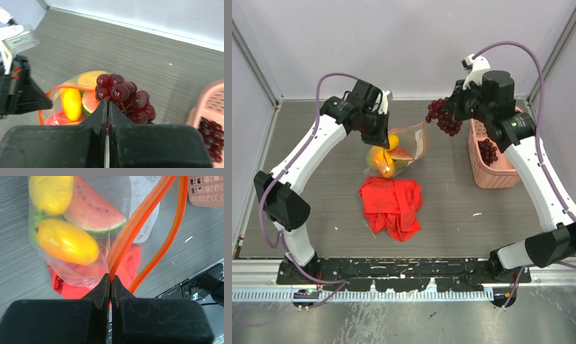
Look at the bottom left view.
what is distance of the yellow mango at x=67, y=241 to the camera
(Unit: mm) 217
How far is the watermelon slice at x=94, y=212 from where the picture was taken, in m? 0.249
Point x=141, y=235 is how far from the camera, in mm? 387
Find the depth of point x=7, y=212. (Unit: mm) 273
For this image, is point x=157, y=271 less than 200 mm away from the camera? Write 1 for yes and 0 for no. 0
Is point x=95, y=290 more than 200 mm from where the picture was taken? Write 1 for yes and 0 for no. 0
